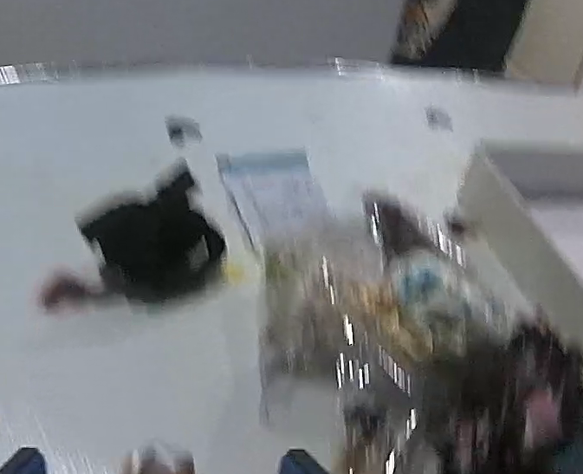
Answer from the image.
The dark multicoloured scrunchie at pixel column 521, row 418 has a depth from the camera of 28.5 centimetres.
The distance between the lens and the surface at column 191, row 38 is 120.9 centimetres.
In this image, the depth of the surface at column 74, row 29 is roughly 110.7 centimetres.
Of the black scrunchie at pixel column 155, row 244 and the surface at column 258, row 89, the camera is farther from the surface at column 258, row 89.
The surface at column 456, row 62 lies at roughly 153.9 centimetres from the camera.
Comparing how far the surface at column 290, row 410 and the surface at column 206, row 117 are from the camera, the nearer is the surface at column 290, row 410.
